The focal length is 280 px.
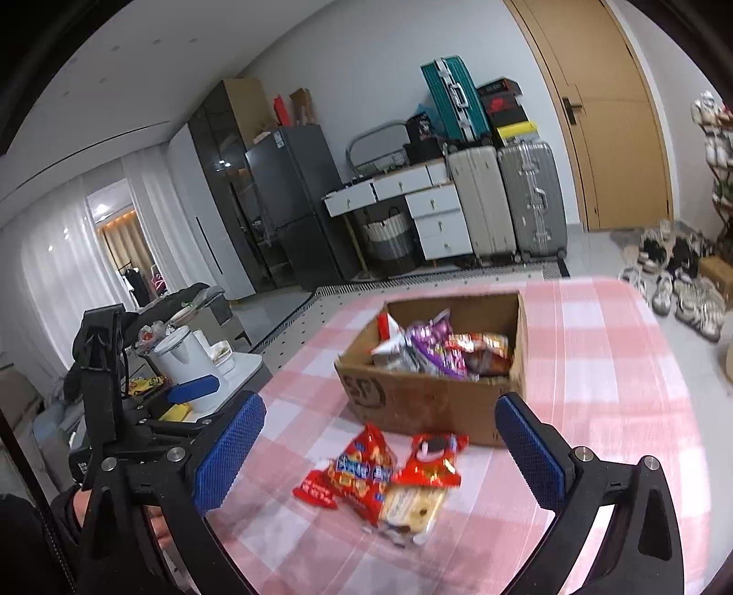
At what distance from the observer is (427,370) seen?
0.296 metres

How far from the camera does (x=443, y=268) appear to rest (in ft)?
6.529

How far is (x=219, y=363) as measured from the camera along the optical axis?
81.8cm

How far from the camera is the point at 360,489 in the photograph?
0.735 ft

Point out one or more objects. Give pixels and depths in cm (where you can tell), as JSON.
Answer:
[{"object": "white kettle", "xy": [183, 362], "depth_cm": 62.4}, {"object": "clear-wrapped pale snack", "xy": [412, 504]}, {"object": "red biscuit packet", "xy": [361, 471], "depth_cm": 23.2}, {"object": "brown cardboard box", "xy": [412, 402], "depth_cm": 27.6}]

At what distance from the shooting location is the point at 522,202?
1.461 metres

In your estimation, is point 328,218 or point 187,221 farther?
point 187,221

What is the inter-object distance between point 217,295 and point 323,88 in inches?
80.32

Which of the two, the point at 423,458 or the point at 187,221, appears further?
the point at 187,221

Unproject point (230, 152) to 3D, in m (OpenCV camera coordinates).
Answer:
(-1.497, -1.646, 2.169)

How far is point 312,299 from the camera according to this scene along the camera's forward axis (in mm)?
2420

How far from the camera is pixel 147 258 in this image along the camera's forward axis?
3.282m

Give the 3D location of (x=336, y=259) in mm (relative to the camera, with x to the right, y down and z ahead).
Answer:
(-364, -478, 2319)

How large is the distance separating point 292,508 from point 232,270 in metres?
3.402

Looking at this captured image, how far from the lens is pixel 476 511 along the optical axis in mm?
204

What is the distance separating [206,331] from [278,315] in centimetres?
115.9

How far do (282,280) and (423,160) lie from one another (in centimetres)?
197.3
